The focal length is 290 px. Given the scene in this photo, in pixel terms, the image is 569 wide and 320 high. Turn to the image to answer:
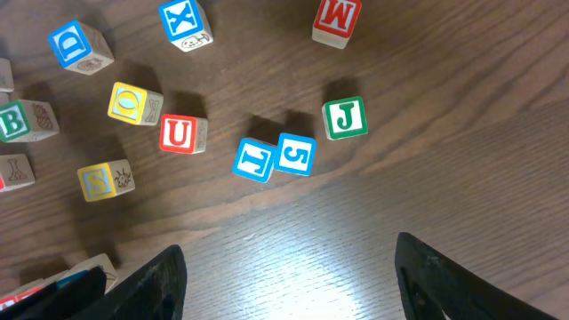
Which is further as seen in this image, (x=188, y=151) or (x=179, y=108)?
(x=179, y=108)

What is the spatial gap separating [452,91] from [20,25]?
0.40 meters

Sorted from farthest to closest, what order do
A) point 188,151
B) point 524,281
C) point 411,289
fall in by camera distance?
point 524,281 → point 188,151 → point 411,289

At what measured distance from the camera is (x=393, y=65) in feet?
0.83

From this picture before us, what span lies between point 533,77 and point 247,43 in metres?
0.25

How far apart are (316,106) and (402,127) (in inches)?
3.08

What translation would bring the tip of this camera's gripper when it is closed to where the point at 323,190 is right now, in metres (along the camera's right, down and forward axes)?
(0.038, -0.005, 0.171)

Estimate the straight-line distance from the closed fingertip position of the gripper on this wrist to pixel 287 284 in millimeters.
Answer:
201

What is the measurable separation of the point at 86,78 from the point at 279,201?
21.7cm

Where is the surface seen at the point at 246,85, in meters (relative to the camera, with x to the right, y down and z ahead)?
(-0.032, -0.066, 0.262)

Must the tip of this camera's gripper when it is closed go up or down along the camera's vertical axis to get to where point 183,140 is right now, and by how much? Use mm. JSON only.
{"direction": "up", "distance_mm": 50}

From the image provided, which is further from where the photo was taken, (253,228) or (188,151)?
(253,228)

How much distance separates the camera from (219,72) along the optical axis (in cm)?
26.3

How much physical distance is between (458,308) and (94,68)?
311 millimetres

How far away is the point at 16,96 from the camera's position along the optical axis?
10.93 inches

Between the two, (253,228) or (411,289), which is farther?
(253,228)

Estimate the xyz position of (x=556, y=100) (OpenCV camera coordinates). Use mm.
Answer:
(236, -50, 246)

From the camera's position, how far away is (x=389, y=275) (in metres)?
0.27

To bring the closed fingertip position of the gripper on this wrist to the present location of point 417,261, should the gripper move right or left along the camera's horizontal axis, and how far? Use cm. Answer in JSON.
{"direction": "right", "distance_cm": 3.8}

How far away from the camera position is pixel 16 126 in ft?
0.81

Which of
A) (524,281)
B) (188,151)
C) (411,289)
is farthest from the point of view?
(524,281)

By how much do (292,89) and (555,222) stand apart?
0.26 meters

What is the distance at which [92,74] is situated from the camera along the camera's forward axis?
0.27 meters

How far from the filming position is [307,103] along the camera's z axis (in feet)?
0.85

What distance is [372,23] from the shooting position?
25.1cm

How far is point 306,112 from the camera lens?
0.26 meters

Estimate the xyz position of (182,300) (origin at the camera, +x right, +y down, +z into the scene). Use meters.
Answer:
(-0.032, 0.046, 0.094)
